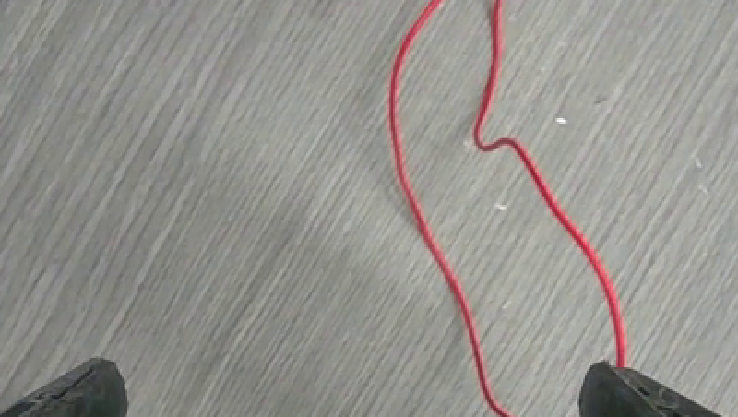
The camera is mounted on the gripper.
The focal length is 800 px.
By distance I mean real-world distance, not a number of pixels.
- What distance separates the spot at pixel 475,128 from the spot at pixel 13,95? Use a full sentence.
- The spot at pixel 13,95 lies at a distance from the spot at pixel 475,128 of about 145 mm.
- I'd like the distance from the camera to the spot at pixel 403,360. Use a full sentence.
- The photo places the spot at pixel 403,360 at a depth of 259 mm.
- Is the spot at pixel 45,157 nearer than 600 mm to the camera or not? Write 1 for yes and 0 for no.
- 1
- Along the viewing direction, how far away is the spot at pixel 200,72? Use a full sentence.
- The camera sees the spot at pixel 200,72 at a depth of 255 mm.
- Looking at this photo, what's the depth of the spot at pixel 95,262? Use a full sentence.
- In this image, the depth of the spot at pixel 95,262 is roughly 251 mm.
